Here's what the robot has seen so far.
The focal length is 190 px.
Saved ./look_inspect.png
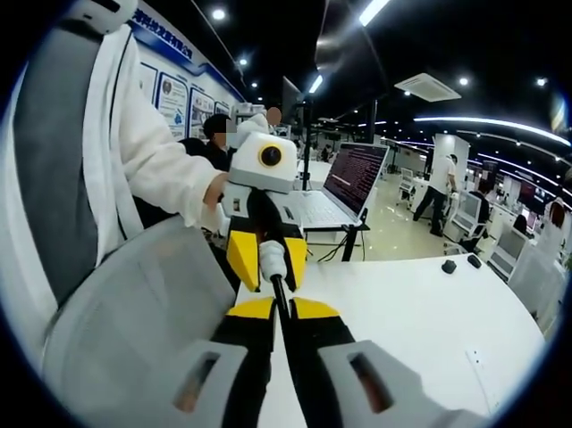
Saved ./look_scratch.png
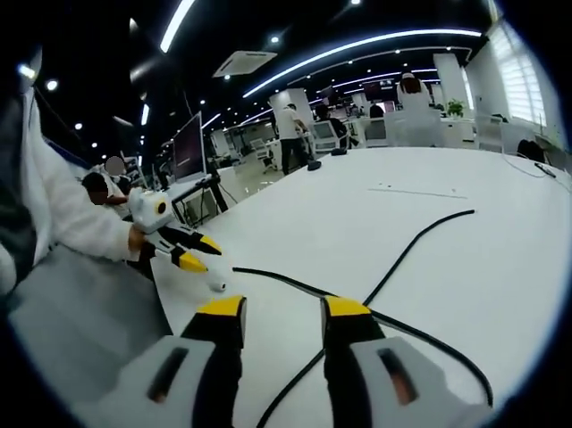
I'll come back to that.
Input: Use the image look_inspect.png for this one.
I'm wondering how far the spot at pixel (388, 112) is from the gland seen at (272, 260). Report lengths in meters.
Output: 5.77
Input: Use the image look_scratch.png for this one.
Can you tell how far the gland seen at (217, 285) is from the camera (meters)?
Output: 0.32
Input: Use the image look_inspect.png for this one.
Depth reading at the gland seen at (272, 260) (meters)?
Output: 0.13
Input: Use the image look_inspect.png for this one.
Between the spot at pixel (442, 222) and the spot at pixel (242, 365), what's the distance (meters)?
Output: 3.93
